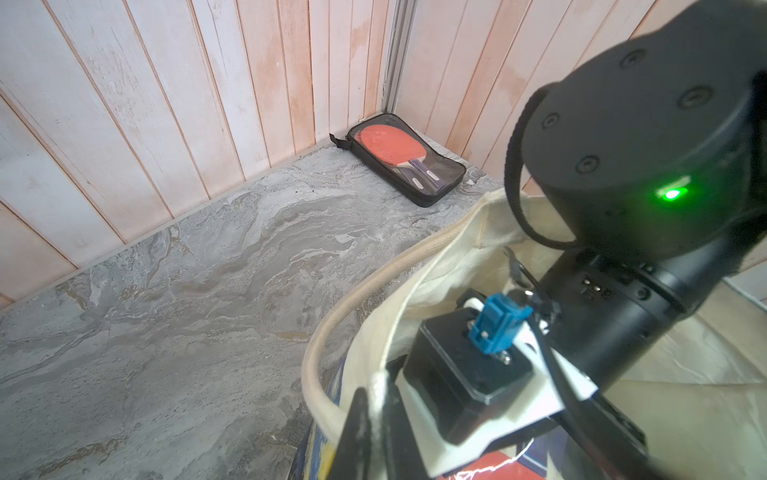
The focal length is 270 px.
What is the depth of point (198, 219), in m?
0.454
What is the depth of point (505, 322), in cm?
10.0
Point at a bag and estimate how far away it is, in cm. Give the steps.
Location: (382, 141)
Edge pixels: (358, 124), (449, 191)
Size in the image = √((449 - 358)² + (191 - 124)²) = 113 px
Real size ≈ 26.0 cm
Distance from the camera = focal length × real size / size in the image = 270 × 26.0 / 113 = 62.1 cm
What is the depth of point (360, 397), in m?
0.084
